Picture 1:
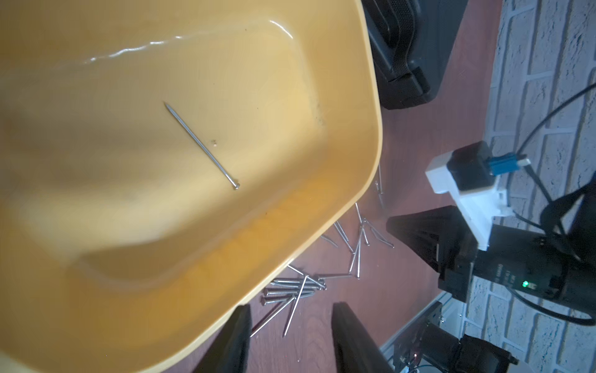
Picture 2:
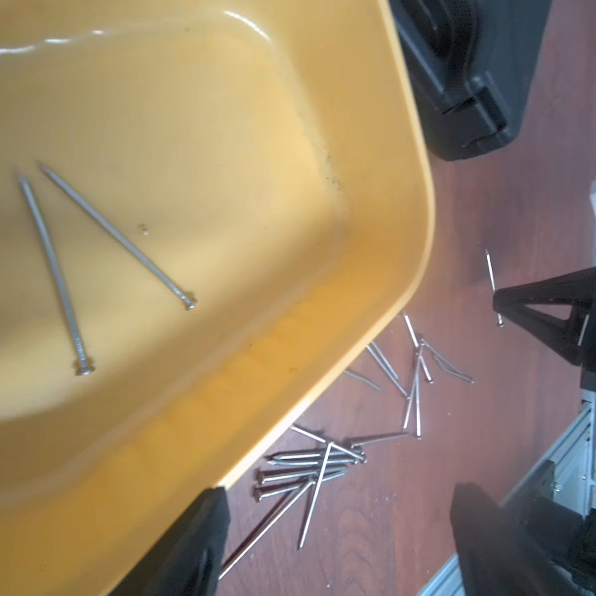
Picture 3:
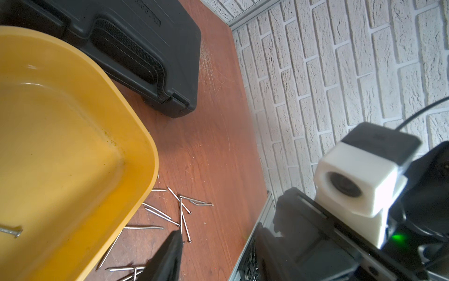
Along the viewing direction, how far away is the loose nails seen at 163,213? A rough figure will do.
~26 cm.
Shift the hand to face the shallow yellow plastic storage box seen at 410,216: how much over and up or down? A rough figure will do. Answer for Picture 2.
4 cm to the right / 5 cm up.
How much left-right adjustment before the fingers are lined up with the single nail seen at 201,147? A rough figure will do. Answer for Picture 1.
7 cm to the left.
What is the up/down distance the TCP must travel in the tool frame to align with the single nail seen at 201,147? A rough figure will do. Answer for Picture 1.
4 cm up.
